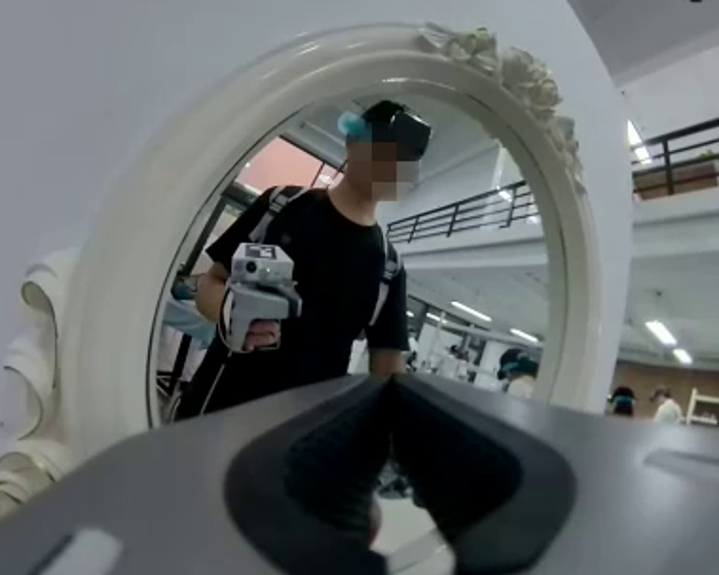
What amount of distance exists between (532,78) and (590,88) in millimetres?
414

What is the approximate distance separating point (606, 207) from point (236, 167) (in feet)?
2.01

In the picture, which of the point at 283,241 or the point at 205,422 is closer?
the point at 205,422

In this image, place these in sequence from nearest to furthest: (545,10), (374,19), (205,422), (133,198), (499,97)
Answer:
(205,422) → (133,198) → (374,19) → (499,97) → (545,10)

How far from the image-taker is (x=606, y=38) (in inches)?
80.58

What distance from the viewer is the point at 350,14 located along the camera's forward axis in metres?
0.18

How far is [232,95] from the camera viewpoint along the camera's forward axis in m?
0.16

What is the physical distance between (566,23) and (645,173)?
2.94 meters

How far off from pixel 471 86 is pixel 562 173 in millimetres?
172

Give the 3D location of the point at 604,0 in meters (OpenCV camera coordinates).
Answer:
(3.007, -3.377, 1.658)

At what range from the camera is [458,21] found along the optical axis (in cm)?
23.7

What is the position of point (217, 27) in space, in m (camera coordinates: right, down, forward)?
(-0.114, -0.188, 0.150)

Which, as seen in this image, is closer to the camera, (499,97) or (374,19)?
(374,19)

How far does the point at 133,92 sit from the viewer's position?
0.461 ft

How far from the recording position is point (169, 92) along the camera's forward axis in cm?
14.9

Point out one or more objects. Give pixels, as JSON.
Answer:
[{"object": "oval mirror", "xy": [103, 298]}]

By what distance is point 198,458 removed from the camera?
0.199ft

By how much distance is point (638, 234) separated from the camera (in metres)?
1.86
